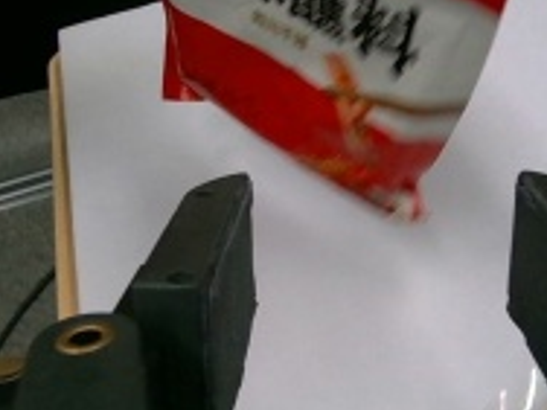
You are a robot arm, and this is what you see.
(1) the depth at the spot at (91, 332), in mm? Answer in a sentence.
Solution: In camera coordinates, the spot at (91, 332) has a depth of 70 mm.
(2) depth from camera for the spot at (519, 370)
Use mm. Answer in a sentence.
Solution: The camera is separated from the spot at (519, 370) by 241 mm.
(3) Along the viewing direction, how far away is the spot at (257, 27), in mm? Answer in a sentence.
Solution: The spot at (257, 27) lies at roughly 239 mm from the camera.
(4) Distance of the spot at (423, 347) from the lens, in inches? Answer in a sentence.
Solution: Seen from the camera, the spot at (423, 347) lies at a depth of 10.1 in.
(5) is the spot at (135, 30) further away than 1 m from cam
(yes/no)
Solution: No
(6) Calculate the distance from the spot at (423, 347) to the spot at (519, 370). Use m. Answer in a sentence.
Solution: The 3D distance between the spot at (423, 347) and the spot at (519, 370) comes to 0.038 m.
